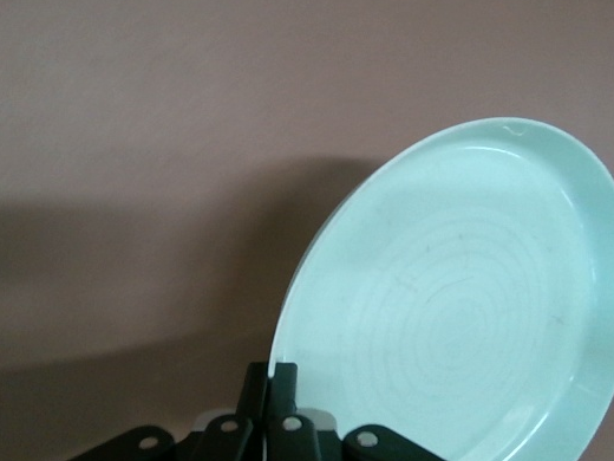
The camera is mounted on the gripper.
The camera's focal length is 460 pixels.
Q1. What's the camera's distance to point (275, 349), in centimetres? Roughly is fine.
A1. 16 cm

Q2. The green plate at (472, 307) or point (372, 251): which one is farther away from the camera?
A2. The green plate at (472, 307)

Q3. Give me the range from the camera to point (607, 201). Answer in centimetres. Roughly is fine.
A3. 20 cm

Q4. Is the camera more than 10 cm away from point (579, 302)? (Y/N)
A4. Y

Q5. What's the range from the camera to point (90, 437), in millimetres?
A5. 197 mm

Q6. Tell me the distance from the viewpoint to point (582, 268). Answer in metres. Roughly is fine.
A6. 0.23 m

